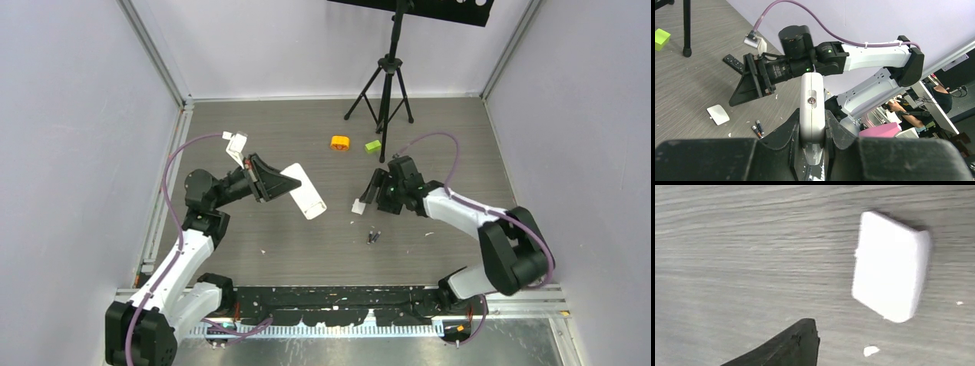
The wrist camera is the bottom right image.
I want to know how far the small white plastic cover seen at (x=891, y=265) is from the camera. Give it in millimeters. 184 millimeters
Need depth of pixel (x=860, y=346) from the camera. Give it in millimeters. 224 millimeters
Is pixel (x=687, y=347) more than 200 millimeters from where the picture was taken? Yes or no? yes
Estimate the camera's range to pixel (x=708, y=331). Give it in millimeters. 338 millimeters
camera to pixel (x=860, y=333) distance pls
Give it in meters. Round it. 0.22 meters
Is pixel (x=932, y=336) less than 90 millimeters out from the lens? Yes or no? no
